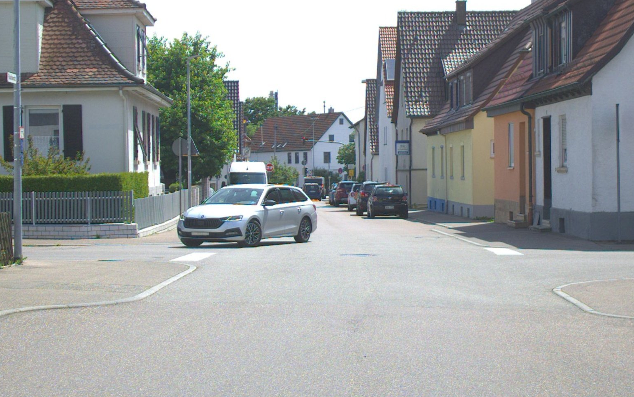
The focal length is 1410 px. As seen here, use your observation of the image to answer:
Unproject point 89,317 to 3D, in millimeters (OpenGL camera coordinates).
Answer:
(-2481, -1288, -15336)

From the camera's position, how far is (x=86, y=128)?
42.5 meters

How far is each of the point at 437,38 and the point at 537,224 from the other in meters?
39.2

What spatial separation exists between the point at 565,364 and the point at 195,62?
5341 cm

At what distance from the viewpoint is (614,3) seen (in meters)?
38.1

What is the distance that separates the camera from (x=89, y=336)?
13.7 metres

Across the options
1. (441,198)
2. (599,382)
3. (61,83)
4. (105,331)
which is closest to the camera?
(599,382)

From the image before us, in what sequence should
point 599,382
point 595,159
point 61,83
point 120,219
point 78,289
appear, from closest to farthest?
point 599,382 < point 78,289 < point 595,159 < point 120,219 < point 61,83

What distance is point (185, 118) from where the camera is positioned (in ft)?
203

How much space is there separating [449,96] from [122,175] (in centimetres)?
4220

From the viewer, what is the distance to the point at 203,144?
52791 millimetres

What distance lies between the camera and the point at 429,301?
18.2m

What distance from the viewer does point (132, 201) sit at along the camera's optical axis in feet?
123

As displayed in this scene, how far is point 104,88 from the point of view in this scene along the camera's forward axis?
4201 centimetres

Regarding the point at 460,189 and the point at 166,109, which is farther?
the point at 460,189

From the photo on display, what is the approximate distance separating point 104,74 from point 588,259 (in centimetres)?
1978

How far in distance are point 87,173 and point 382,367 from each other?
87.9ft

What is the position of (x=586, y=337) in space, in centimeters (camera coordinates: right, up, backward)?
(275, -141, -1442)

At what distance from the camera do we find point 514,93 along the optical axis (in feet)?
155

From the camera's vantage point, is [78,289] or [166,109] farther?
[166,109]

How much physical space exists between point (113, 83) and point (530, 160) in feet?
42.2

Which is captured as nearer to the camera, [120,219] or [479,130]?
[120,219]

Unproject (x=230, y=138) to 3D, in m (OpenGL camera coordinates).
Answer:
(-3.88, 2.68, -63.41)
